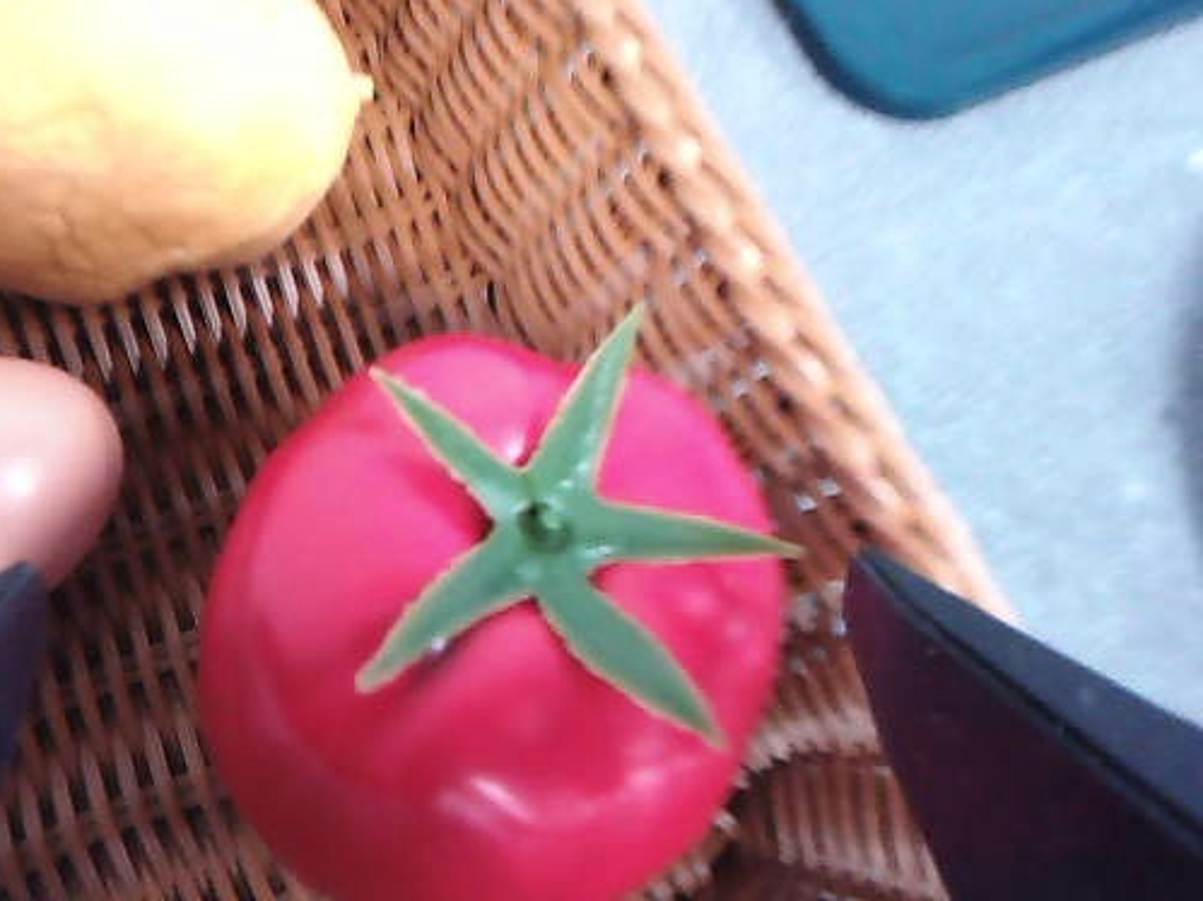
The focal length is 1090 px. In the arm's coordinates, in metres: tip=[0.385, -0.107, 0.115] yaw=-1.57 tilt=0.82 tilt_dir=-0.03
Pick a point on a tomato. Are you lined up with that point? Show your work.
Tomato: at (480, 707)
Going straight down, the gripper lands at: (457, 596)
Gap right in the image ~ 0.003 m
Gap up in the image ~ -0.011 m
Image right, in the arm's axes = (cos(yaw), sin(yaw)) = (cos(-1.57), sin(-1.57)) = (0.001, -1.000)
Image up, in the arm's axes = (-sin(yaw), cos(yaw)) = (1.000, 0.001)
Move = gap right * image right + gap up * image up = 0.003 * (0.001, -1.000) + (-0.011) * (1.000, 0.001) = (-0.011, -0.003) m
Target = tip + move = (0.385, -0.107) + (-0.011, -0.003) = (0.374, -0.110) m
Length of the move = sqrt((-0.011)**2 + (-0.003)**2) = 0.011 m
Lined up (within 0.02 m)? 0.011 < 0.02, so yes
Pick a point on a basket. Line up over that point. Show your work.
Basket: at (673, 155)
Going straight down, the gripper lands at: (457, 596)
Gap right in the image ~ 0.036 m
Gap up in the image ~ 0.075 m
Image right, in the arm's axes = (cos(yaw), sin(yaw)) = (cos(-1.57), sin(-1.57)) = (0.001, -1.000)
Image up, in the arm's axes = (-sin(yaw), cos(yaw)) = (1.000, 0.001)
Move = gap right * image right + gap up * image up = 0.036 * (0.001, -1.000) + 0.075 * (1.000, 0.001) = (0.075, -0.036) m
Target = tip + move = (0.385, -0.107) + (0.075, -0.036) = (0.460, -0.143) m
Length of the move = sqrt(0.075**2 + (-0.036)**2) = 0.083 m
Lined up before moving (within 0.02 m)? 0.083 >= 0.02, so no
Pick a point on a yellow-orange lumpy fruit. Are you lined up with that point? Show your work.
Yellow-orange lumpy fruit: at (59, 95)
Going straight down, the gripper lands at: (457, 596)
Gap right in the image ~ -0.060 m
Gap up in the image ~ 0.078 m
Image right, in the arm's axes = (cos(yaw), sin(yaw)) = (cos(-1.57), sin(-1.57)) = (0.001, -1.000)
Image up, in the arm's axes = (-sin(yaw), cos(yaw)) = (1.000, 0.001)
Move = gap right * image right + gap up * image up = -0.060 * (0.001, -1.000) + 0.078 * (1.000, 0.001) = (0.078, 0.060) m
Target = tip + move = (0.385, -0.107) + (0.078, 0.060) = (0.463, -0.047) m
Length of the move = sqrt(0.078**2 + 0.060**2) = 0.098 m
Lined up (within 0.02 m)? 0.098 >= 0.02, so no
